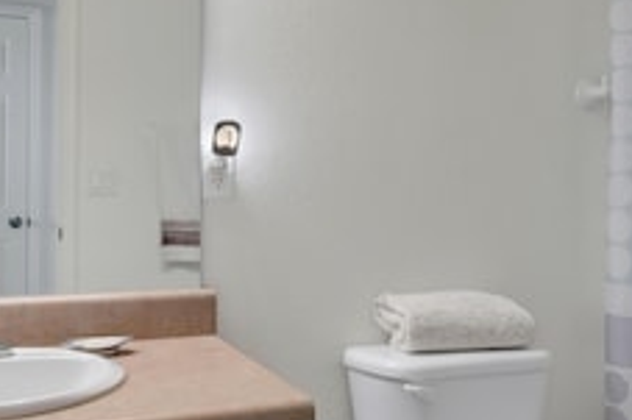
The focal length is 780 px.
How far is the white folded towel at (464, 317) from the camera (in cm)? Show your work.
Edges: (375, 321), (536, 321)
Physical size ~ 37.3 cm
Size in pixels = 536 - 375 = 161 px
Depth = focal length * physical size / size in pixels = 780 * 37.3 / 161 = 180.7 cm
